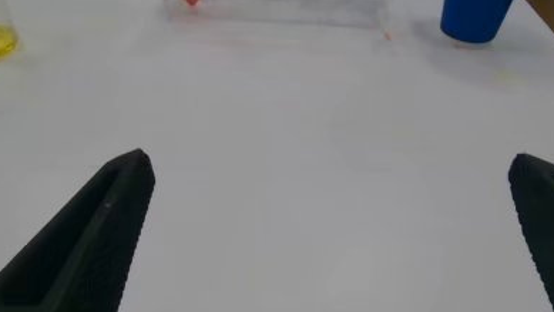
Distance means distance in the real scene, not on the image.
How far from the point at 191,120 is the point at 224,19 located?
0.185 meters

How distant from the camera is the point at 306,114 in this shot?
15.44 inches

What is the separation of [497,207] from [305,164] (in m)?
0.141

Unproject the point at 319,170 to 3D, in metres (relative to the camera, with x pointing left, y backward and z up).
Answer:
(-0.032, -0.341, -0.011)

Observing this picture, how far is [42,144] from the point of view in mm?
354

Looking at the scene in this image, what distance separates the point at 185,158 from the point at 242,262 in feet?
0.343

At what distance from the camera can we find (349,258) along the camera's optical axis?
281 mm

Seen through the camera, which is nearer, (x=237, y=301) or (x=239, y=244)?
(x=237, y=301)

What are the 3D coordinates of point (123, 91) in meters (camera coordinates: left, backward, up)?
(0.133, -0.410, 0.055)

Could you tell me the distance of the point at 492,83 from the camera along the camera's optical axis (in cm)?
44.2

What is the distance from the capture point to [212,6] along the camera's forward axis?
20.53 inches

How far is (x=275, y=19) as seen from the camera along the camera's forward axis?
1.706 feet

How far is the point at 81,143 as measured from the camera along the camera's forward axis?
35.5 cm

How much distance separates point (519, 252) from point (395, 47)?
0.268m

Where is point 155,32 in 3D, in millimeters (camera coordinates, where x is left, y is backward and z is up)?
(125, -496, 128)

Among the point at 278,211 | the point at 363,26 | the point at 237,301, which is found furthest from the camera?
the point at 363,26

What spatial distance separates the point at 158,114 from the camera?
38.7cm

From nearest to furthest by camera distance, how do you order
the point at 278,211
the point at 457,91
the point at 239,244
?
1. the point at 239,244
2. the point at 278,211
3. the point at 457,91

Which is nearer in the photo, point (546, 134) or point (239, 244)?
point (239, 244)

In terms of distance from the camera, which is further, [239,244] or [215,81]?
[215,81]

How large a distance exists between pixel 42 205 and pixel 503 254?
301mm

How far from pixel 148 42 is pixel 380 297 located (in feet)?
1.145

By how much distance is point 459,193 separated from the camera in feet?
1.072
